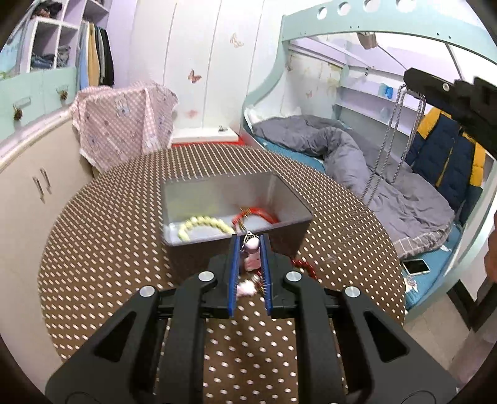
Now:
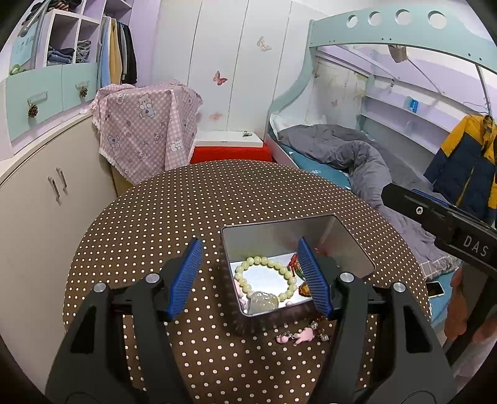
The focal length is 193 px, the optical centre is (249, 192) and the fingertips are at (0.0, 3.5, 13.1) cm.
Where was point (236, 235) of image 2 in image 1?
[176, 192]
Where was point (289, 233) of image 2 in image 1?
[232, 192]
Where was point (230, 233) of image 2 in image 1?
[171, 190]
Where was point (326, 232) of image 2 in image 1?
[270, 191]
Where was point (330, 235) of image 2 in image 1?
[274, 195]
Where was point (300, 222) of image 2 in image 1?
[240, 178]
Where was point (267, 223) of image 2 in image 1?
[208, 179]
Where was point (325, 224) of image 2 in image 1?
[267, 182]
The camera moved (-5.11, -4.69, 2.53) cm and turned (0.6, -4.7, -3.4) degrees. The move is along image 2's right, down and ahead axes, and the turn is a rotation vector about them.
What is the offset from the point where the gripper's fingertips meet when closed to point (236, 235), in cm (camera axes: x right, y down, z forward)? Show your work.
Match in image 1: (176, 192)
Lens distortion: small
Without the rotation = (176, 192) rotated by (-0.6, 4.7, 3.4) degrees = (194, 190)
Disparity in y = 190 − 235 = -45 px
Pixels from centre = 190 − 192 = -2 px
Depth = (focal length × move down − pixels from centre × move ahead) / disparity = (193 × (-4.69) − (-2) × 2.53) / (-45) = (-905.17 − (-5.06)) / (-45) = -900.11 / (-45) = 20.0 cm
Right of the camera ≈ -1.4 cm
Down from the camera ≈ 4.6 cm
Offset = (right, down, depth) − fingertips = (-1.4, 4.6, 20.0) − (0.0, 3.5, 13.1) = (-1.4, 1.1, 6.9) cm
Would closing now pinch that exact spot? no
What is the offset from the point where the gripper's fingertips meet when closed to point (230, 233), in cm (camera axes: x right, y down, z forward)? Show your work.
Match in image 1: (171, 190)
Lens distortion: small
Without the rotation = (171, 190) rotated by (-0.6, 4.7, 3.4) degrees = (189, 188)
Disparity in y = 188 − 233 = -45 px
Pixels from centre = 188 − 192 = -4 px
Depth = (focal length × move down − pixels from centre × move ahead) / disparity = (193 × (-4.69) − (-4) × 2.53) / (-45) = (-905.17 − (-10.12)) / (-45) = -895.05 / (-45) = 19.9 cm
Right of the camera ≈ -2.0 cm
Down from the camera ≈ 4.4 cm
Offset = (right, down, depth) − fingertips = (-2.0, 4.4, 19.9) − (0.0, 3.5, 13.1) = (-2.0, 0.9, 6.8) cm
Would closing now pinch that exact spot? no
